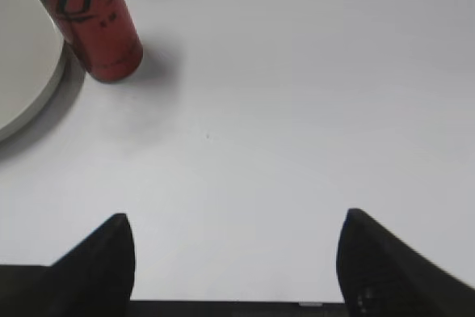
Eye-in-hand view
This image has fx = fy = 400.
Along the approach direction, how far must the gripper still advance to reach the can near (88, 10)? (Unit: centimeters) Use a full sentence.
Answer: The fingertips would come level with the can near (88, 10) after a forward move of 21.8 centimeters.
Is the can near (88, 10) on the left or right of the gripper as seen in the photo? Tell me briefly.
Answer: The can near (88, 10) lies to the gripper's left.
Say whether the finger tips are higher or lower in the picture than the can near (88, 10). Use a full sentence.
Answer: In the picture, the finger tips appear lower than the can near (88, 10).
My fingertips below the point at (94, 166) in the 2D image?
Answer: Yes.
